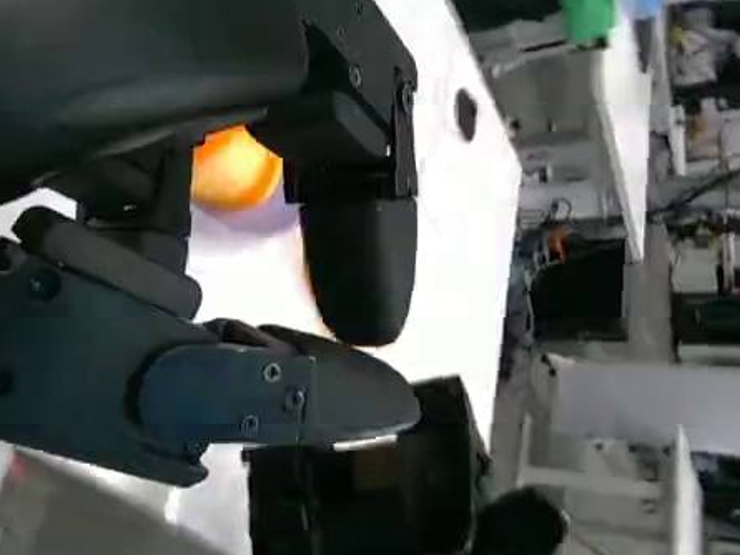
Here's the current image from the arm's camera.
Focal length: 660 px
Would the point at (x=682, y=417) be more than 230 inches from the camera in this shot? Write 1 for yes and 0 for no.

0

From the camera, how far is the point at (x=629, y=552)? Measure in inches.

Around 91.9 inches.

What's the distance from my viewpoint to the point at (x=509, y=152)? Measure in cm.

Around 85.3 centimetres.

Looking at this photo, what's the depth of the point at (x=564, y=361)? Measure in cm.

Around 263.4 centimetres.

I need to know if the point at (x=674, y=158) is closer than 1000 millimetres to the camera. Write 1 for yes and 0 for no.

0

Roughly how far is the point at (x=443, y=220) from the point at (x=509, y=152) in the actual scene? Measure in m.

Around 0.254 metres.

